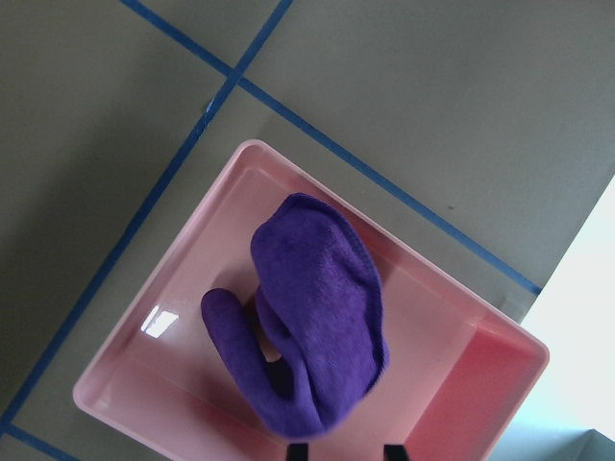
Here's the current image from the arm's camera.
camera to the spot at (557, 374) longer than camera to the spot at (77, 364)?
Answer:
yes
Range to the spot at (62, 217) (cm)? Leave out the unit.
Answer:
42.2
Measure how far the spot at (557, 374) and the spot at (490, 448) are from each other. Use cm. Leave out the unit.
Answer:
18.1
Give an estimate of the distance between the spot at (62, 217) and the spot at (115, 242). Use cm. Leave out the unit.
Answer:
5.3
